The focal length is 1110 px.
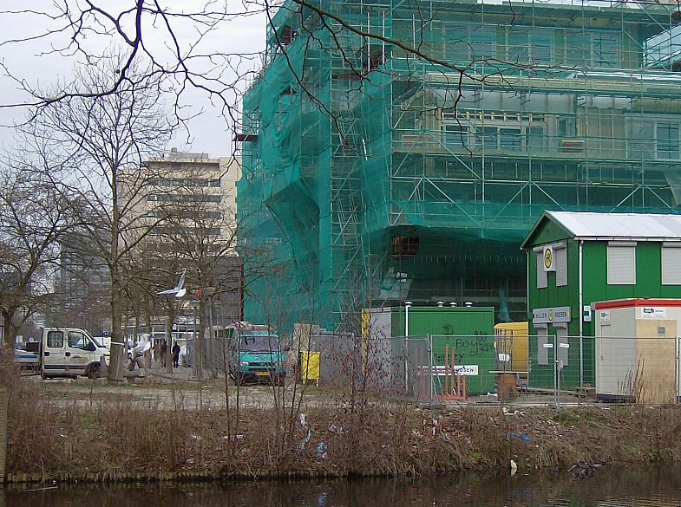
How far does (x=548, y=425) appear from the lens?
23.6 meters

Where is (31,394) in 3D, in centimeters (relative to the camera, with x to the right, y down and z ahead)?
(-568, 260, 2070)

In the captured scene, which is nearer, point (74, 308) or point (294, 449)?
point (294, 449)

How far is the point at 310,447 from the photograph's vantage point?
20839 mm

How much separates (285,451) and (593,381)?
37.4ft

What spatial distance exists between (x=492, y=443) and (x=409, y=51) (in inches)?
654

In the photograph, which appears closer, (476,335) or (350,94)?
(476,335)

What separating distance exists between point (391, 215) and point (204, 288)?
10.2 m

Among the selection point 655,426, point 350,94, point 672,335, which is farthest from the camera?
point 350,94

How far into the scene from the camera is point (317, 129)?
49.6 meters

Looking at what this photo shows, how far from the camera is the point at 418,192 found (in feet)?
154

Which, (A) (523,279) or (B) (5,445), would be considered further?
(A) (523,279)

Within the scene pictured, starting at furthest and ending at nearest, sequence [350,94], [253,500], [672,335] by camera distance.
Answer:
1. [350,94]
2. [672,335]
3. [253,500]

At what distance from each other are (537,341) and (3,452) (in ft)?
65.0

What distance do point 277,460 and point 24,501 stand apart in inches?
181

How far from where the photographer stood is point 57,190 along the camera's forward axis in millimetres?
33941

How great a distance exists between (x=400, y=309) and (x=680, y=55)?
29.2 meters

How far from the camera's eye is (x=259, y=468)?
20.3 metres

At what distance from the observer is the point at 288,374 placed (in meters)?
21.7

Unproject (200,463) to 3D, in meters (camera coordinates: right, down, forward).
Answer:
(-2.53, 3.80, 20.27)

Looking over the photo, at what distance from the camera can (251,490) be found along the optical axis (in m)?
19.2

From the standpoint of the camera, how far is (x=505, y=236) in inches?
1858

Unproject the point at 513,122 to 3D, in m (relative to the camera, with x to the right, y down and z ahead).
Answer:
(7.51, -5.70, 47.87)
